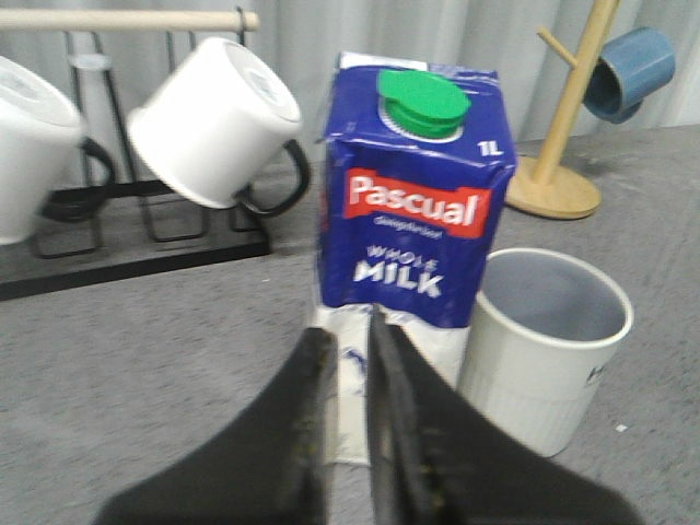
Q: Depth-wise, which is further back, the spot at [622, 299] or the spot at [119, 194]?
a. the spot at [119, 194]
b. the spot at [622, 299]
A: a.
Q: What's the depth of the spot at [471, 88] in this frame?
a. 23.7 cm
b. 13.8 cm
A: a.
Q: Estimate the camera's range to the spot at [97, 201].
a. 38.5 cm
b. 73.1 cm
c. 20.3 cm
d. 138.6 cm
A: a.
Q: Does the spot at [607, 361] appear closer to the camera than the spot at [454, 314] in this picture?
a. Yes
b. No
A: b.
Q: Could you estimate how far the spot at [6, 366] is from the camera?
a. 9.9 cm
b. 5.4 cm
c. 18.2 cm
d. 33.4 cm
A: d.
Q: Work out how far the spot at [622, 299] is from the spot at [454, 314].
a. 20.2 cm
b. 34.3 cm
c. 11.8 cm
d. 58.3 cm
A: c.
